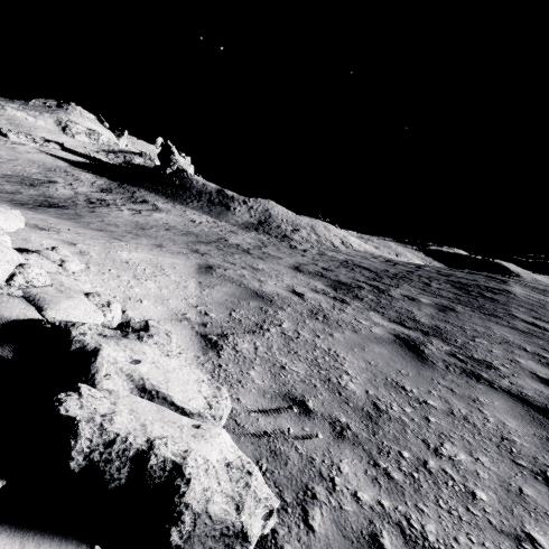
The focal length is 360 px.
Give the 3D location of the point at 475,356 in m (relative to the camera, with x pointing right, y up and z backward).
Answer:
(3.11, -1.29, -5.79)

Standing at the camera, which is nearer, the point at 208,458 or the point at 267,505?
the point at 208,458

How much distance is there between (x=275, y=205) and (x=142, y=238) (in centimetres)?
2401

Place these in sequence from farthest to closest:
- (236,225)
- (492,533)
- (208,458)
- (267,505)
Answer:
(236,225), (492,533), (267,505), (208,458)

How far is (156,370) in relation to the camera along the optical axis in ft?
7.73

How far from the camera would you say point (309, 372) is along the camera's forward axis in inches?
157

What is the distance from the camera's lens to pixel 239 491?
1.92 m

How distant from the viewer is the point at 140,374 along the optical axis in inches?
88.3

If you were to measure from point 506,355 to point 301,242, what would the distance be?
56.0 ft

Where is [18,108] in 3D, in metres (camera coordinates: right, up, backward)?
(-32.04, 20.73, -43.00)

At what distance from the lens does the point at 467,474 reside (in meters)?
2.93

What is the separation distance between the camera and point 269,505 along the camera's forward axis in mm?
2047

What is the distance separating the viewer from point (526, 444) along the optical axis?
3.57 meters

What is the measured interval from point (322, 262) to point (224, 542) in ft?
41.8

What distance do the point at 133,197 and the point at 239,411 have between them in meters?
25.2

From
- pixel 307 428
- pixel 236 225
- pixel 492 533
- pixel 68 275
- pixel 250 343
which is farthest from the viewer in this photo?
pixel 236 225

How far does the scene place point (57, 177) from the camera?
25110mm

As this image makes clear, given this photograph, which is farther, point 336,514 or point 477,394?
point 477,394

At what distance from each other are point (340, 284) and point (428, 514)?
292 inches

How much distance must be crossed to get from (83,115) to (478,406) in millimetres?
61588

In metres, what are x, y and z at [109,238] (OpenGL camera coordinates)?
(-3.78, 0.82, -7.94)

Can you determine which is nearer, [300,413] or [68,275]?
[300,413]

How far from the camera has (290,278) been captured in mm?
8890
